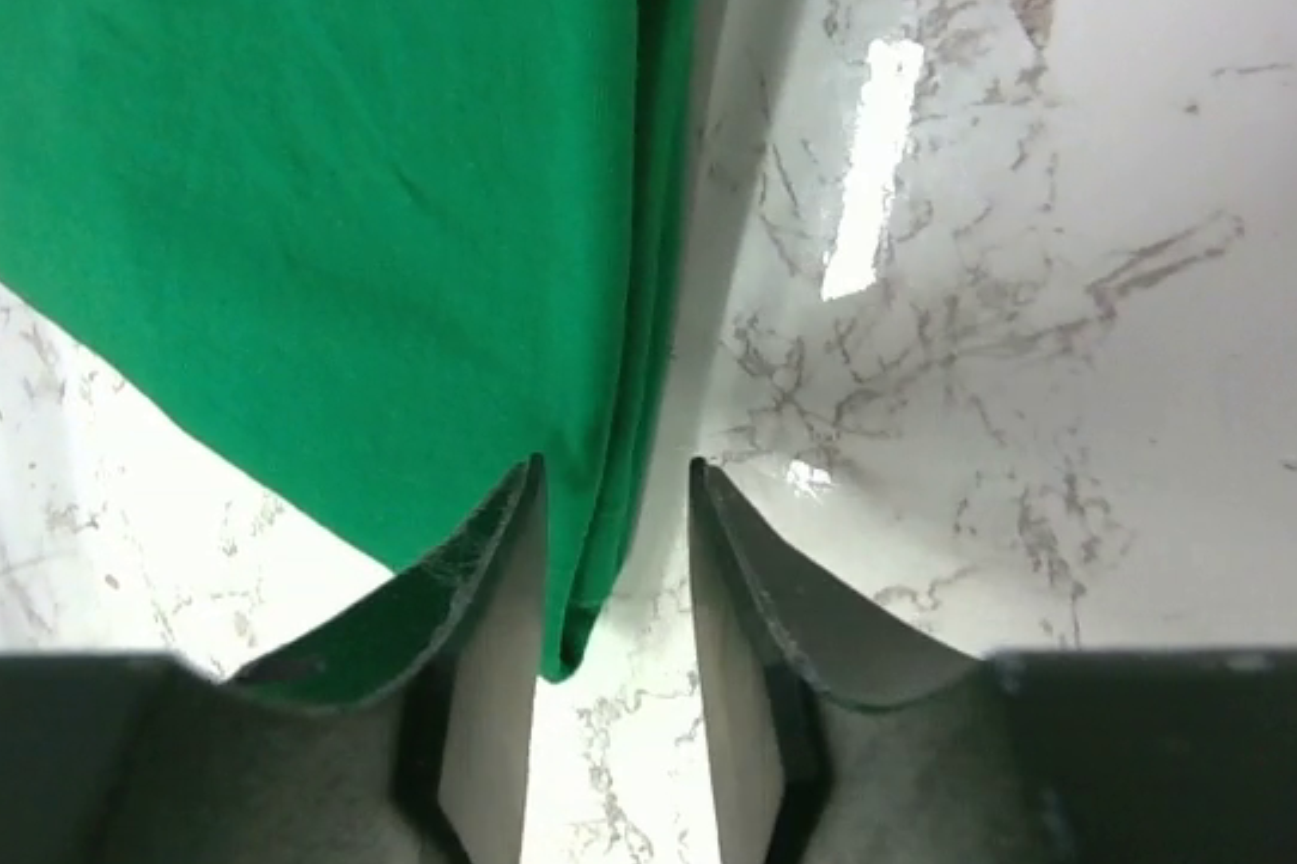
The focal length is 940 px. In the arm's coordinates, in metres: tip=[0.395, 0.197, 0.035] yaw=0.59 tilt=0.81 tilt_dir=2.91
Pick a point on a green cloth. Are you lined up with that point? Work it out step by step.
Green cloth: at (309, 68)
Where the gripper would land if lowered straight down: (656, 462)
Offset right in the picture ≈ -0.064 m
Offset up in the picture ≈ 0.064 m
Picture right, in the arm's axes = (cos(yaw), sin(yaw)) = (cos(0.59), sin(0.59)) = (0.831, 0.556)
Picture up, in the arm's axes = (-sin(yaw), cos(yaw)) = (-0.556, 0.831)
Move = offset right × picture right + offset up × picture up = -0.064 × (0.831, 0.556) + 0.064 × (-0.556, 0.831) = (-0.089, 0.018) m
New position = tip + move = (0.395, 0.197) + (-0.089, 0.018) = (0.306, 0.215) m
Length of the move = √((-0.089)² + 0.018²) = 0.091 m
Lined up (within 0.02 m)? 0.091 ≥ 0.02, so no
